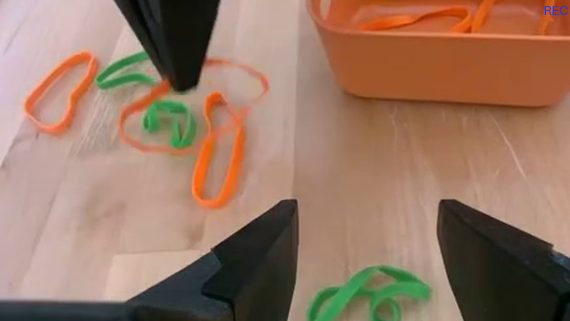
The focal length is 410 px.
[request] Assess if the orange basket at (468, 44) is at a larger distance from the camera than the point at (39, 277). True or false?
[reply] False
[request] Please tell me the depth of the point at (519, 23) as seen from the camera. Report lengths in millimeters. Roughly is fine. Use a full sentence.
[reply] The depth of the point at (519, 23) is 240 mm.
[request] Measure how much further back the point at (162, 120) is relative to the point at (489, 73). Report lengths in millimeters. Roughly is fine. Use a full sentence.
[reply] With the point at (489, 73) set to zero depth, the point at (162, 120) sits at 76 mm.
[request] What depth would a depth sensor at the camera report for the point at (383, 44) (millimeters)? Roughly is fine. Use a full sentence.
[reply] Looking through the camera, the point at (383, 44) is about 188 mm away.
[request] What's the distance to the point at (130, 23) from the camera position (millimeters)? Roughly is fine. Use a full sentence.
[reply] Along the camera's viewing axis, the point at (130, 23) is 185 mm out.
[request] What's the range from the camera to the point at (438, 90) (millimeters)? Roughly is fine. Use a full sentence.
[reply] The range from the camera to the point at (438, 90) is 210 mm.
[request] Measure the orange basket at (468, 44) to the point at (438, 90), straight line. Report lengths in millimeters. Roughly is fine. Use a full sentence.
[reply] The distance separating the orange basket at (468, 44) and the point at (438, 90) is roughly 39 mm.
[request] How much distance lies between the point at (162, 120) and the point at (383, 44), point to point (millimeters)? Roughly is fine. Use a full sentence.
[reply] The distance of the point at (162, 120) from the point at (383, 44) is about 148 mm.
